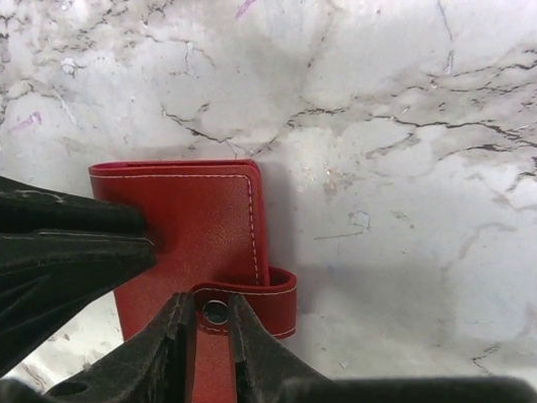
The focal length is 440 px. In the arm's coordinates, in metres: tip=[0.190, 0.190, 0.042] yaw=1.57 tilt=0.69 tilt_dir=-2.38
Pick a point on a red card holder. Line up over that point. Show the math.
Red card holder: pixel (197, 197)
Going straight down, the gripper lands at: (220, 295)
Error right in the image ≈ -0.013 m
Error up in the image ≈ 0.031 m
Image right, in the arm's axes = (cos(yaw), sin(yaw)) = (cos(1.57), sin(1.57)) = (0.001, 1.000)
Image up, in the arm's axes = (-sin(yaw), cos(yaw)) = (-1.000, 0.001)
Move = error right × image right + error up × image up = -0.013 × (0.001, 1.000) + 0.031 × (-1.000, 0.001) = (-0.031, -0.013) m
New position = tip + move = (0.190, 0.190) + (-0.031, -0.013) = (0.159, 0.177) m
Distance to move = √((-0.031)² + (-0.013)²) = 0.034 m
Lined up to begin with (within 0.02 m)? 0.034 ≥ 0.02, so no
